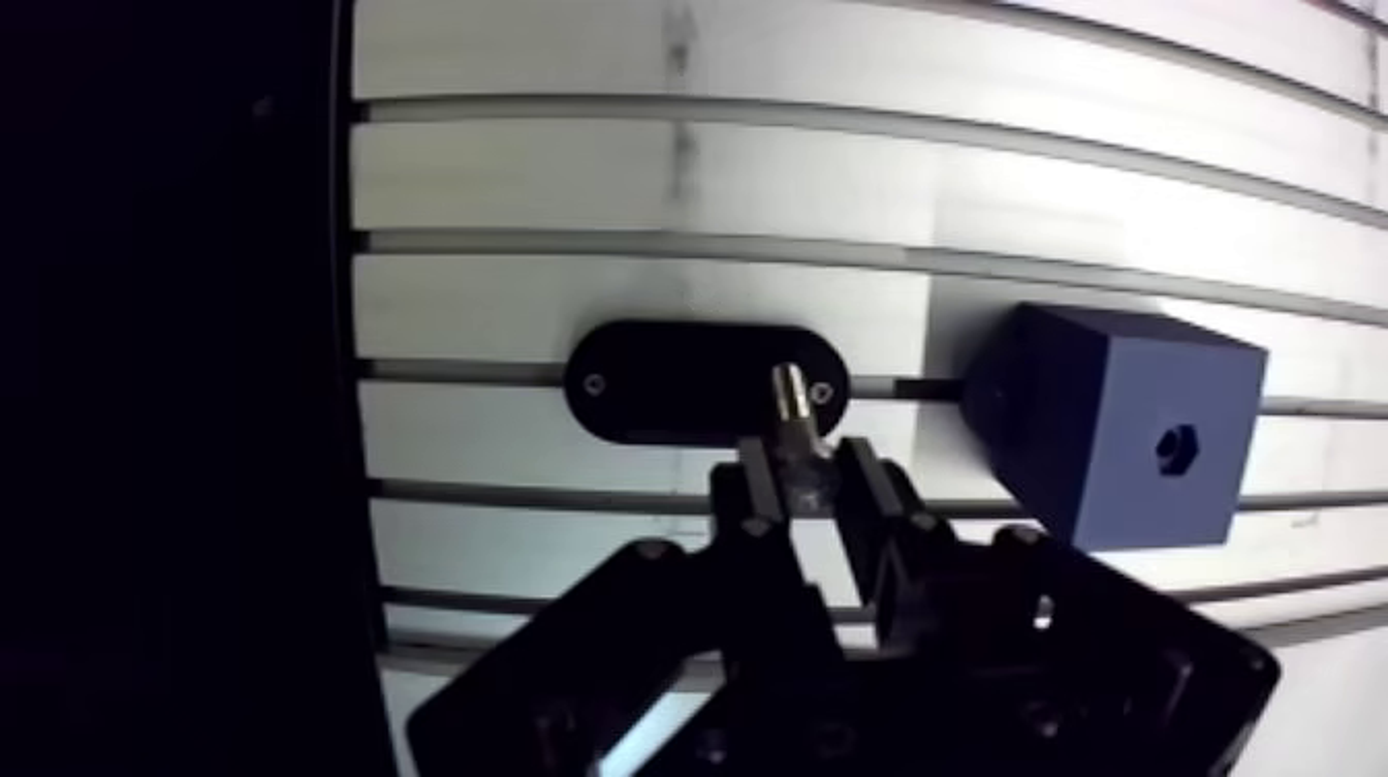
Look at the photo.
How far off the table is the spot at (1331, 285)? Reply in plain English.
Measured up from the table, the spot at (1331, 285) is at 0.0 cm.
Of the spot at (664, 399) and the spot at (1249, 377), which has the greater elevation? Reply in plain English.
Of the spot at (664, 399) and the spot at (1249, 377), the spot at (1249, 377) is higher.
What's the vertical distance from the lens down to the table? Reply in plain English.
The camera is 28.7 cm above the table.
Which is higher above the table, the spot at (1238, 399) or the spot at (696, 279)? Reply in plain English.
The one that's higher is the spot at (1238, 399).
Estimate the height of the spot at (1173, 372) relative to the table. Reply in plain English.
The spot at (1173, 372) is 7.0 cm above the table.
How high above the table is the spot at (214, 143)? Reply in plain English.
Relative to the table, the height of the spot at (214, 143) is 1.7 cm.
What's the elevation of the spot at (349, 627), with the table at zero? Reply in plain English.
Relative to the table, the height of the spot at (349, 627) is 1.5 cm.
